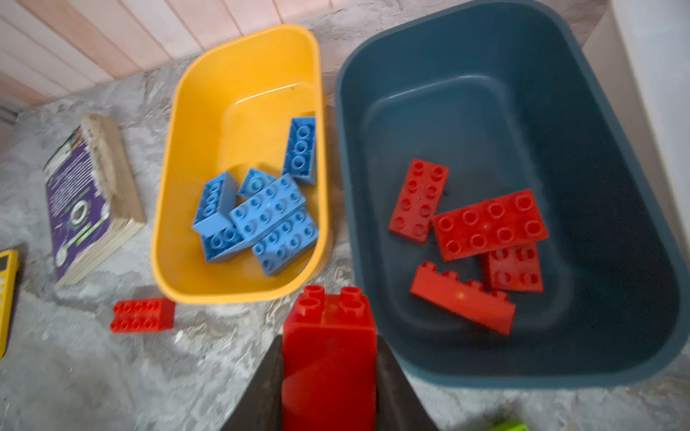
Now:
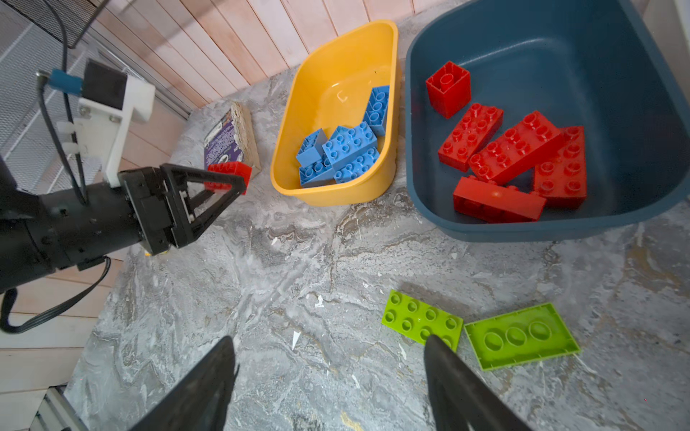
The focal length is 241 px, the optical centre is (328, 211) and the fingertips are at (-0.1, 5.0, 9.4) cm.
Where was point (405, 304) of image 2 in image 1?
out of view
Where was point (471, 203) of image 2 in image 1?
[433, 303]
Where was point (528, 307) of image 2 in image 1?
[498, 422]
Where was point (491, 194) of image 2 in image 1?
[455, 295]
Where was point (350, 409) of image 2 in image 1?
out of view
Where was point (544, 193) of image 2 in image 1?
[504, 286]
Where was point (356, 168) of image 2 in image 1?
[283, 239]
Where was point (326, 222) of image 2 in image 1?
[251, 308]
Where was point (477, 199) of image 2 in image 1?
[440, 300]
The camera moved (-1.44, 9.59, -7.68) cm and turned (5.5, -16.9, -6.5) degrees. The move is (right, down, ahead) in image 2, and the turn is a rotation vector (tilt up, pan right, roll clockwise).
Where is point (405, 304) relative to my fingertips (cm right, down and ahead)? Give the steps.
Same point in image 1: out of view, so can't triangulate
Estimated depth: about 22.2 cm
Right of the camera: about 7.1 cm
Down from the camera: about 8.1 cm
Offset = (right, down, depth) - fingertips = (7.1, 8.1, 22.2) - (-0.1, 5.0, 9.4) = (7.2, 3.1, 12.8) cm
Is that point where the fingertips would close? no
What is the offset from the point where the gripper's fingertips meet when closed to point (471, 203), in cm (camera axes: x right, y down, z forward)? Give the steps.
Same point in image 1: (433, 303)
Lens distortion: small
With the camera's turn undone = (433, 303) rotated by (-5.5, 16.9, 6.5) degrees = (525, 372)
Disparity in y = 372 - 203 = 169 px
Pixels from centre = 372 - 211 = 161 px
Depth = (focal length * move down - pixels from centre * move ahead) / disparity = (241 * 9.59 - 161 * (-7.68)) / 169 = (2311.19 - (-1236.48)) / 169 = 3547.67 / 169 = 21.0 cm
Right of the camera: about 12.6 cm
Down from the camera: about -0.6 cm
Offset = (right, down, depth) - fingertips = (12.6, -0.6, 21.0) - (-0.1, 5.0, 9.4) = (12.7, -5.6, 11.6) cm
Is that point where the fingertips would close? no
